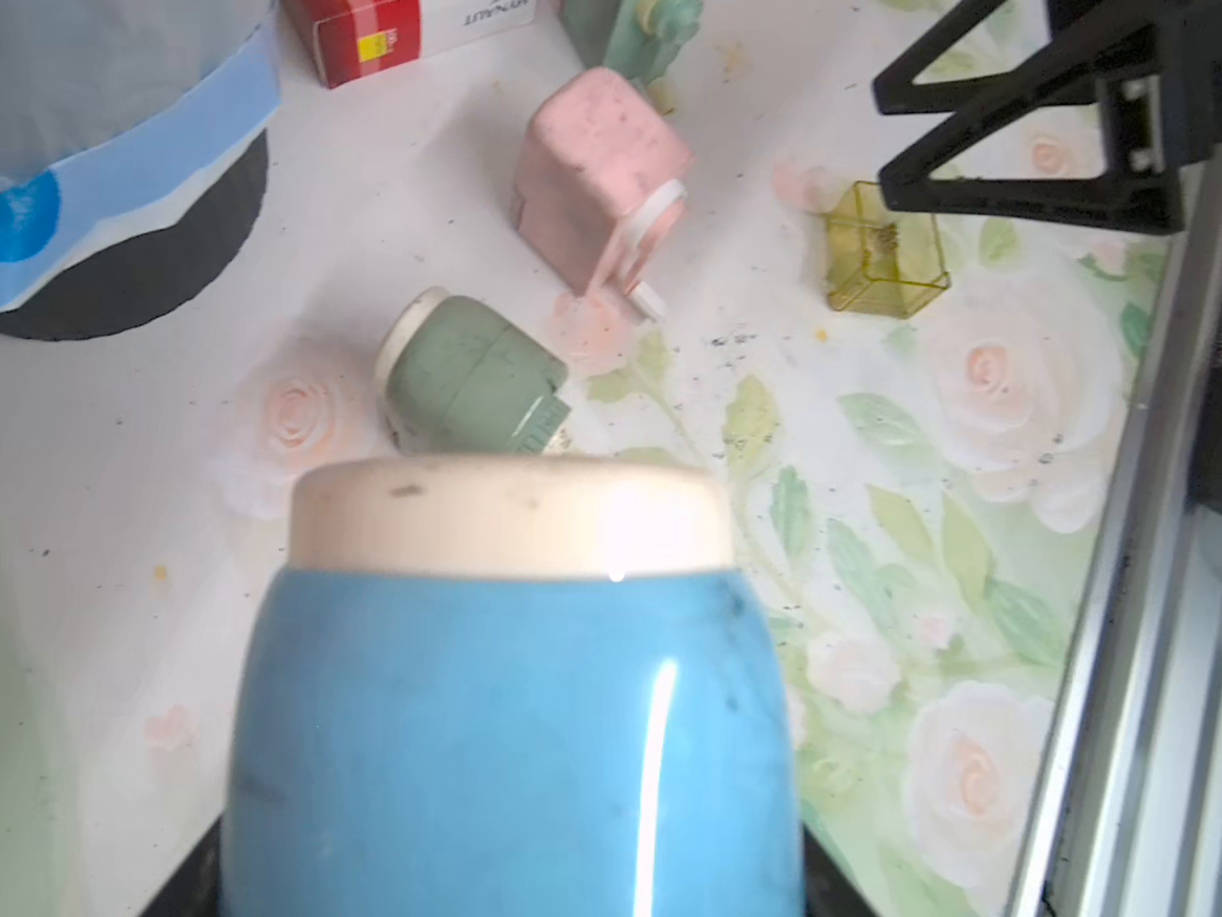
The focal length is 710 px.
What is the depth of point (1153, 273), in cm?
42.2
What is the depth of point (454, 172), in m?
0.389
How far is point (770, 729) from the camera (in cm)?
7.0
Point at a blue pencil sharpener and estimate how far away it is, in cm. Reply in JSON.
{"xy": [508, 770], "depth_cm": 5.7}
